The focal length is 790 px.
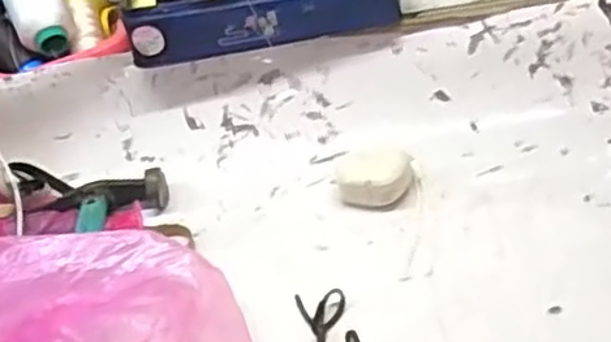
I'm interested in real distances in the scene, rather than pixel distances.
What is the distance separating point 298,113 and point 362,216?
5.16 inches

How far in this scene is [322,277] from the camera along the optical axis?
595mm

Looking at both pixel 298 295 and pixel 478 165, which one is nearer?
pixel 298 295

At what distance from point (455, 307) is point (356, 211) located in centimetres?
13.5

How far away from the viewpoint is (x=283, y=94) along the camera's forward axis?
0.728 m

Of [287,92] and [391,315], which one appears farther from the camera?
[287,92]

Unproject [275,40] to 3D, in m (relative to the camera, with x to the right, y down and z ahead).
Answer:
(-0.027, -0.117, 0.701)

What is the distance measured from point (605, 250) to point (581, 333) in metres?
0.086

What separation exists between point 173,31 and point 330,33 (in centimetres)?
13.9

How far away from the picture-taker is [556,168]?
66.7cm

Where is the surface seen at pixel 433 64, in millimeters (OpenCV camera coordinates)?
(117, -98, 719)

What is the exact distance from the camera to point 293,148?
725mm

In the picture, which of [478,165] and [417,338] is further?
[478,165]

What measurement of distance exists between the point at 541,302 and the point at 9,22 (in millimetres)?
556

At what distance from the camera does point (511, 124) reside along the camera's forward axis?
71.0 centimetres

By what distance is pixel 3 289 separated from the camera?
1.074 ft

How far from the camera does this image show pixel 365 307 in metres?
0.564

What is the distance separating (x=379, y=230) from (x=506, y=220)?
9.9 cm

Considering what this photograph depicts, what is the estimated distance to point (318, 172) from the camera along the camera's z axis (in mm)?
704

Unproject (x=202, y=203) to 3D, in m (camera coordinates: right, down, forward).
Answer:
(-0.091, 0.028, 0.693)

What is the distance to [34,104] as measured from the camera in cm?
73.5
